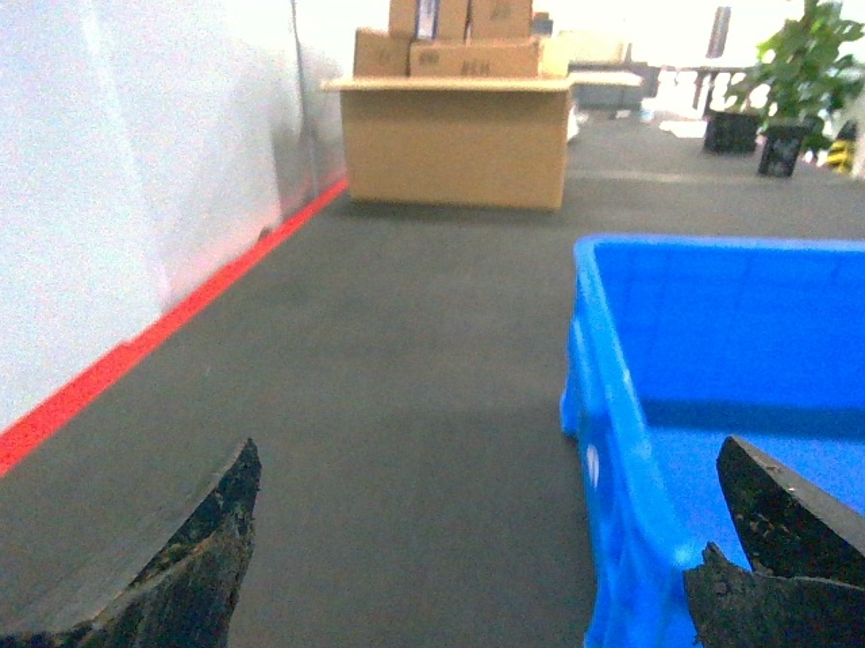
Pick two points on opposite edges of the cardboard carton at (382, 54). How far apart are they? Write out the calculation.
Physical size: about 10.9 cm
Opposite edges: (356, 52), (408, 56)
Size in the image = sqrt((408 - 356)^2 + (56 - 52)^2) = 52 px
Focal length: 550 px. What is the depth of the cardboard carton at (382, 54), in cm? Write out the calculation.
Depth = focal length * physical size / size in the image = 550 * 10.9 / 52 = 115.3 cm
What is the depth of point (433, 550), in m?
0.390
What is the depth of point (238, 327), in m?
0.703
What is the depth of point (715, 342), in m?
0.482
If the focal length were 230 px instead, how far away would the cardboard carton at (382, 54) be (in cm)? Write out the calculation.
Depth = focal length * physical size / size in the image = 230 * 10.9 / 52 = 48.2 cm
